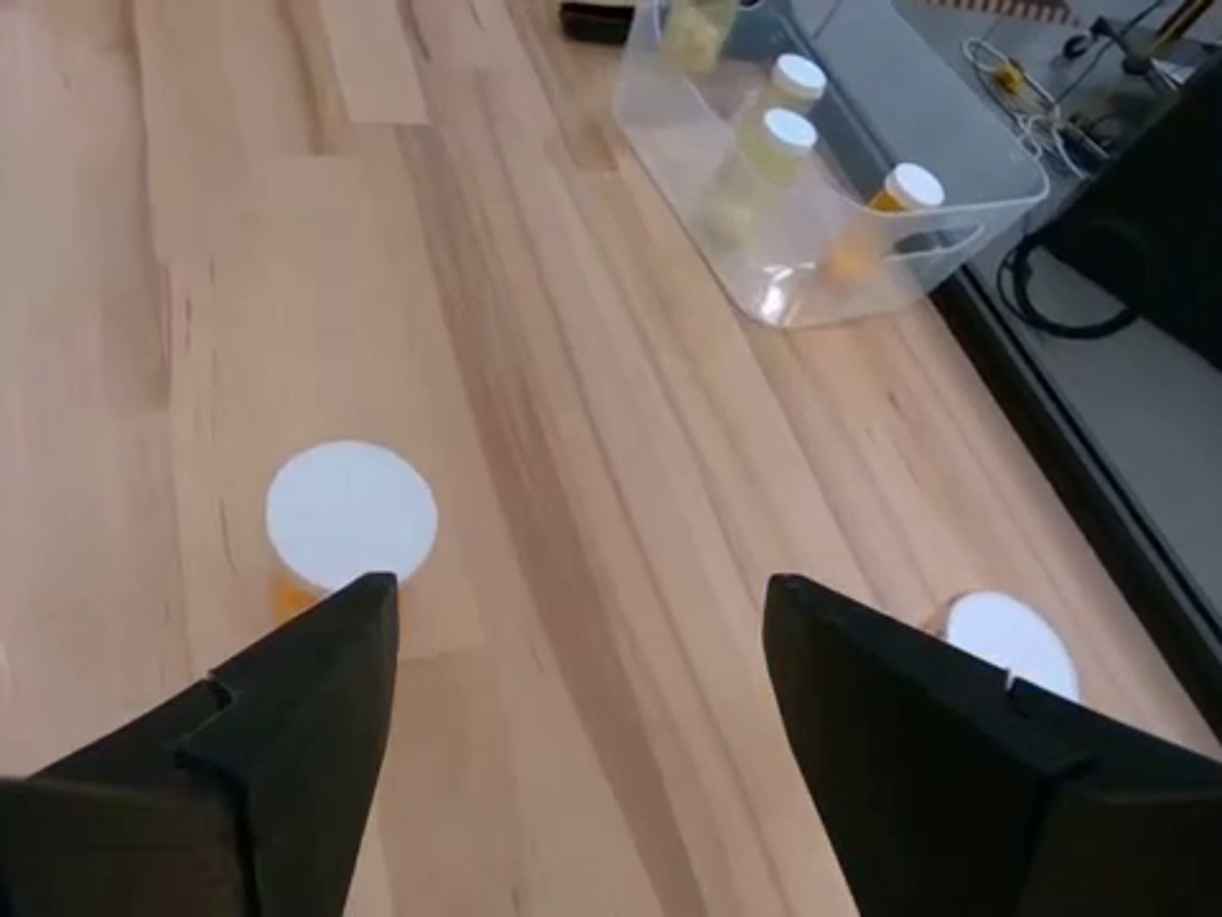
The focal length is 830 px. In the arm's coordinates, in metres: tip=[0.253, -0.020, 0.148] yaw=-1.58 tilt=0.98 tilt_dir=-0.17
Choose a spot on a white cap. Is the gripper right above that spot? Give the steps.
White cap: pixel (352, 518)
Spot straight below the gripper: (420, 836)
Gap right in the image ≈ -0.032 m
Gap up in the image ≈ 0.065 m
Image right, in the arm's axes = (cos(yaw), sin(yaw)) = (cos(-1.58), sin(-1.58)) = (-0.009, -1.000)
Image up, in the arm's axes = (-sin(yaw), cos(yaw)) = (1.000, -0.009)
Move = gap right · image right + gap up · image up = -0.032 · (-0.009, -1.000) + 0.065 · (1.000, -0.009) = (0.065, 0.031) m
Target = tip + move = (0.253, -0.020) + (0.065, 0.031) = (0.318, 0.011) m
Distance to move = √(0.065² + 0.031²) = 0.072 m
Lined up (within 0.02 m)? 0.072 ≥ 0.02, so no
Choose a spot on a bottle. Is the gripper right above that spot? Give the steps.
Bottle: pixel (777, 138)
Spot straight below the gripper: (420, 836)
Gap right in the image ≈ 0.133 m
Gap up in the image ≈ 0.287 m
Image right, in the arm's axes = (cos(yaw), sin(yaw)) = (cos(-1.58), sin(-1.58)) = (-0.009, -1.000)
Image up, in the arm's axes = (-sin(yaw), cos(yaw)) = (1.000, -0.009)
Move = gap right · image right + gap up · image up = 0.133 · (-0.009, -1.000) + 0.287 · (1.000, -0.009) = (0.286, -0.136) m
Target = tip + move = (0.253, -0.020) + (0.286, -0.136) = (0.539, -0.156) m
Distance to move = √(0.286² + (-0.136)²) = 0.317 m
Lined up (within 0.02 m)? 0.317 ≥ 0.02, so no
